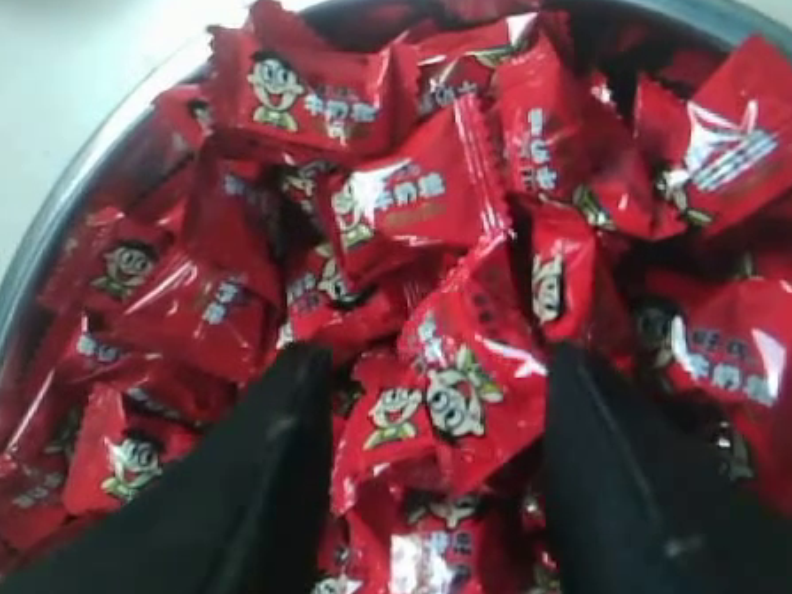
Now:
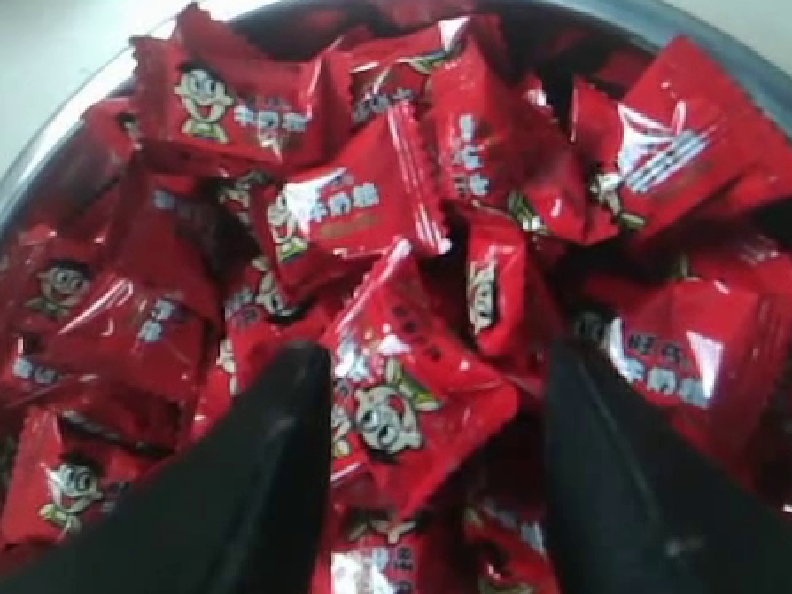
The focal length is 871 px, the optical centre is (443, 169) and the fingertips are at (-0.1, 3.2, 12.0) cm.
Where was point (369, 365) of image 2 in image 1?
[443, 348]
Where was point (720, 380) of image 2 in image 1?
[784, 378]
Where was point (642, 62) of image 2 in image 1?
[713, 61]
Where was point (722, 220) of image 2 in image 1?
[790, 220]
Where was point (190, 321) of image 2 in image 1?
[253, 305]
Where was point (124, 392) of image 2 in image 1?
[186, 372]
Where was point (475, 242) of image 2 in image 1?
[539, 234]
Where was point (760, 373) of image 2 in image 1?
out of view
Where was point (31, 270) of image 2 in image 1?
[97, 250]
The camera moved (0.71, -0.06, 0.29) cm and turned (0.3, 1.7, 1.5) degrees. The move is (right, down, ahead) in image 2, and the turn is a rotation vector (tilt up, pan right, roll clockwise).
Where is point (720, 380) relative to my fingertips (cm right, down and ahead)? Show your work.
Match in image 1: (784, 378)
Lens distortion: small
Corrected for the turn = (784, 378) rotated by (-0.3, -1.7, -1.5) degrees = (760, 372)
Disparity in x = 760 − 720 = 40 px
Pixels from centre = 760 − 443 = 317 px
Depth = (focal length × move right − pixels from centre × move ahead) ÷ disparity = (871 × 0.71 − 317 × 0.29) ÷ 40 = (618.41 − 91.93) ÷ 40 = 526.48 ÷ 40 = 13.2 cm
Right of the camera = (x − centre x) × depth ÷ focal length = (720 − 443) × 13.2 ÷ 871 = 4.2 cm
Down from the camera = (y − centre y) × depth ÷ focal length = (380 − 169) × 13.2 ÷ 871 = 3.2 cm
From the fingertips = (right, down, depth) − fingertips = (4.2, 3.2, 13.2) − (-0.1, 3.2, 12.0) = (4.3, 0.0, 1.2) cm
Would the fingertips close on that exact spot? maybe
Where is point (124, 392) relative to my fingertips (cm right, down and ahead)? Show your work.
Match in image 1: (186, 372)
Lens distortion: small
Corrected for the turn = (186, 372) rotated by (-0.3, -1.7, -1.5) degrees = (163, 386)
Disparity in x = 163 − 124 = 39 px
Pixels from centre = 163 − 443 = -280 px
Depth = (focal length × move right − pixels from centre × move ahead) ÷ disparity = (871 × 0.71 − (-280) × 0.29) ÷ 39 = (618.41 − (-81.2)) ÷ 39 = 699.61 ÷ 39 = 17.9 cm
Right of the camera = (x − centre x) × depth ÷ focal length = (124 − 443) × 17.9 ÷ 871 = -6.6 cm
Down from the camera = (y − centre y) × depth ÷ focal length = (392 − 169) × 17.9 ÷ 871 = 4.6 cm
From the fingertips = (right, down, depth) − fingertips = (-6.6, 4.6, 17.9) − (-0.1, 3.2, 12.0) = (-6.5, 1.4, 5.9) cm
Would the fingertips close on that exact spot? no
